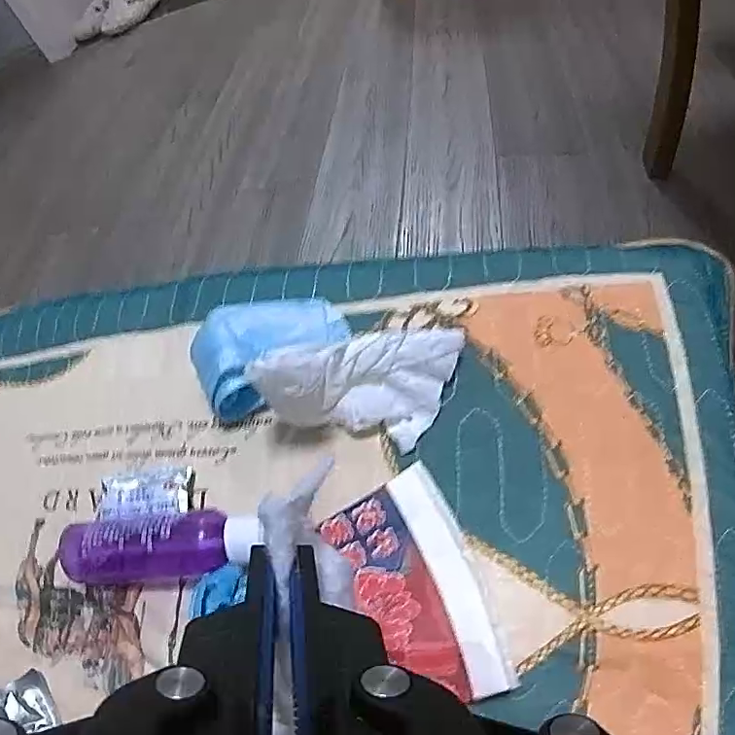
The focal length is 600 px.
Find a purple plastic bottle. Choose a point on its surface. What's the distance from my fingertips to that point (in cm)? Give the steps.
Where the fingertips would meet: at (288, 587), depth ≈ 12.9 cm
Purple plastic bottle: at (140, 548), depth ≈ 26.7 cm
Forward = object depth - fingertip depth = 26.7 - 12.9 = 13.8 cm
Right of the fingertips ≈ -6.7 cm
Down from the fingertips ≈ 2.2 cm
Straight-line distance = √(forward² + right² + down²) = √(13.8² + (-6.7)² + 2.2²) = 15.5 cm
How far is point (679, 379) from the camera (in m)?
0.23
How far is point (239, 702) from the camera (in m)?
0.08
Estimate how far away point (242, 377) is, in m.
0.28
